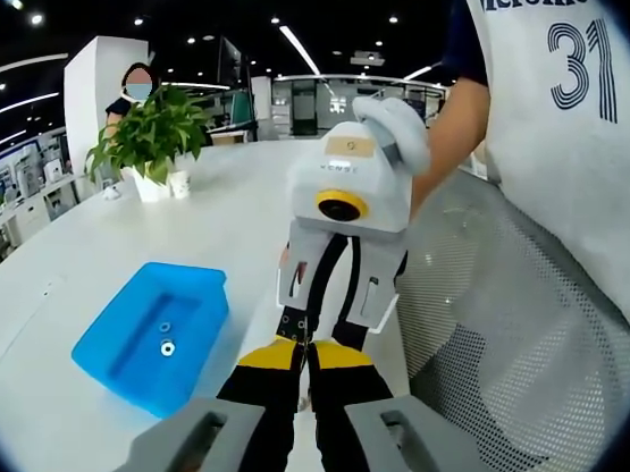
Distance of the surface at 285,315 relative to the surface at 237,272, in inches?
7.5 inches.
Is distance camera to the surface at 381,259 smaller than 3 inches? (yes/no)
No.
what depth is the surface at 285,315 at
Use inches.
6.3 inches.
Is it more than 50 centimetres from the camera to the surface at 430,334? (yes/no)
No.
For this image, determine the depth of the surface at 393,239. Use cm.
15.8 centimetres.
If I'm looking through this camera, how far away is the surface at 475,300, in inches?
8.5 inches.
